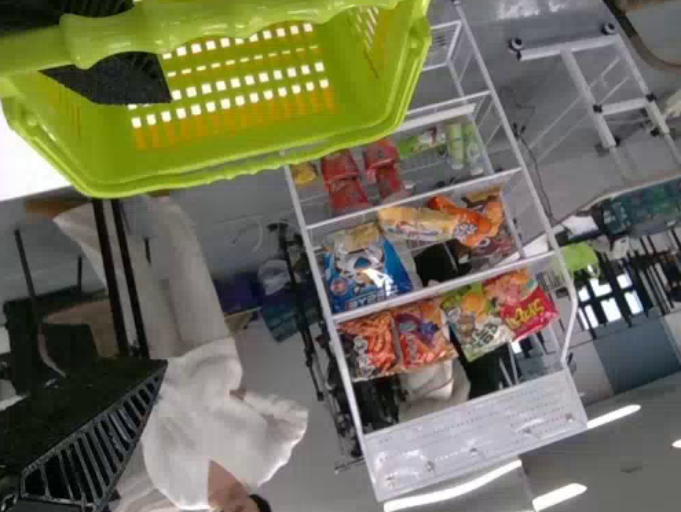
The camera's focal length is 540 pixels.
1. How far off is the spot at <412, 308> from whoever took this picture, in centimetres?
170.6cm.
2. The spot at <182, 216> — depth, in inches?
96.9in.
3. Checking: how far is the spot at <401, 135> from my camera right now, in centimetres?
179.6cm.
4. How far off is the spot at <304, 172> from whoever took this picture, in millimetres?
1748mm.
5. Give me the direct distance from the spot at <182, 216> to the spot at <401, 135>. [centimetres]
115.6cm.
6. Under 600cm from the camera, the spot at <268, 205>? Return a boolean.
True
